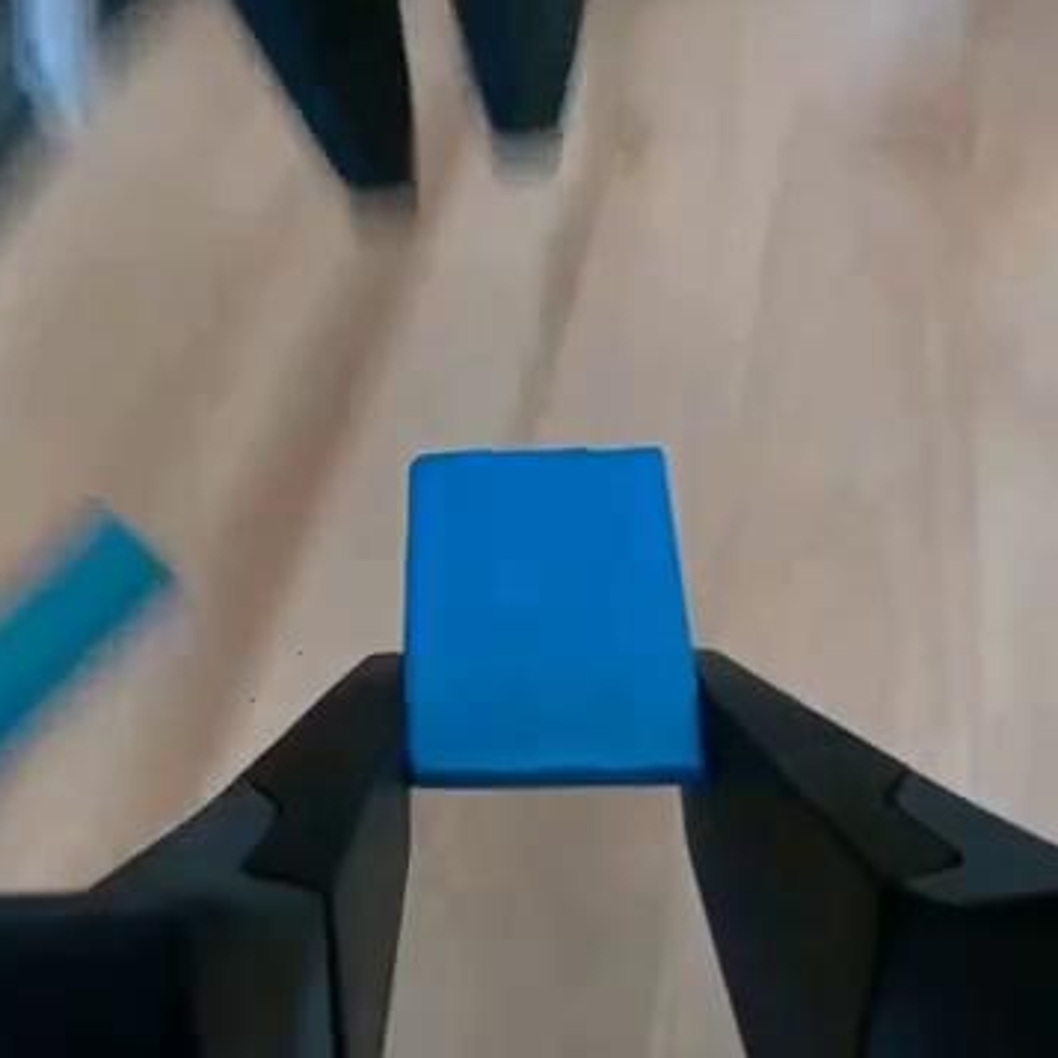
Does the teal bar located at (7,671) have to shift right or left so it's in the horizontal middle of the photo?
right
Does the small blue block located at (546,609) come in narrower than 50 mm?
yep
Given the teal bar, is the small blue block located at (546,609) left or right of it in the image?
right
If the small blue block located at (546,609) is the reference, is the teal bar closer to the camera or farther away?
farther
